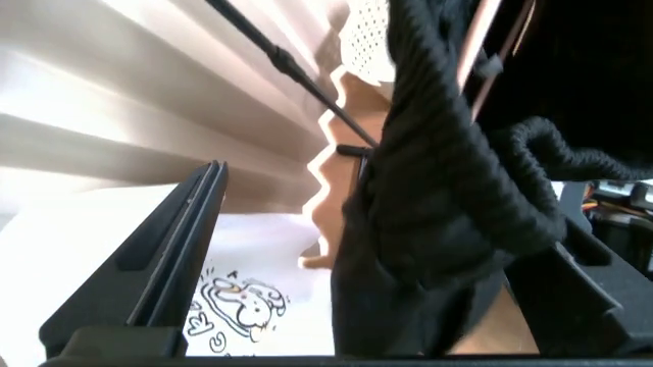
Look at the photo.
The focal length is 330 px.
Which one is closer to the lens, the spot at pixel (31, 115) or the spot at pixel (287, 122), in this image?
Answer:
The spot at pixel (31, 115).
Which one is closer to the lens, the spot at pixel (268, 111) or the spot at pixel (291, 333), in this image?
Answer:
The spot at pixel (291, 333).
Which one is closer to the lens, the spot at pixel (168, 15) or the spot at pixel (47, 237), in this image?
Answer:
The spot at pixel (47, 237).
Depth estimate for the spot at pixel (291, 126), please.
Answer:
41.9 inches.
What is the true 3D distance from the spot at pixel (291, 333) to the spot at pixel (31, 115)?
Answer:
21.7 inches.
